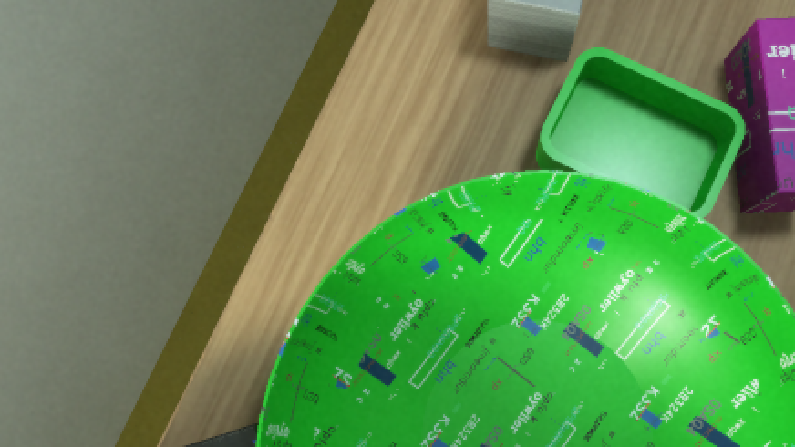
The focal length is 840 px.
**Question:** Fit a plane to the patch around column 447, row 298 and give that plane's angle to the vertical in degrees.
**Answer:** 53 degrees.

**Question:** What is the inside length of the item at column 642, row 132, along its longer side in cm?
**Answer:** 8 cm.

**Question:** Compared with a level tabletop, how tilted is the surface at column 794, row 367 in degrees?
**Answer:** 80 degrees.

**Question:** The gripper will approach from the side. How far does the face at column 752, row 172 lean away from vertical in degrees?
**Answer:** 0 degrees.

